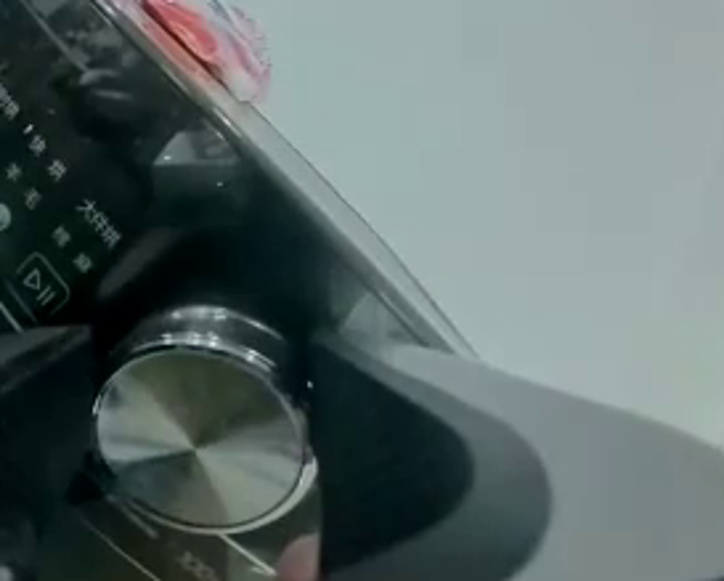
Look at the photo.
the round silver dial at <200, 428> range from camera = 10.1 centimeters
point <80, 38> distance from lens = 7.8 centimeters
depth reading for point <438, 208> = 87.2 centimeters
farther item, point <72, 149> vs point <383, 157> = point <383, 157>
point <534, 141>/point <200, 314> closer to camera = point <200, 314>
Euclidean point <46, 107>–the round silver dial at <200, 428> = 10.1 centimeters
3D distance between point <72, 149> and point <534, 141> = 93.4 centimeters
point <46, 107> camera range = 8.2 centimeters
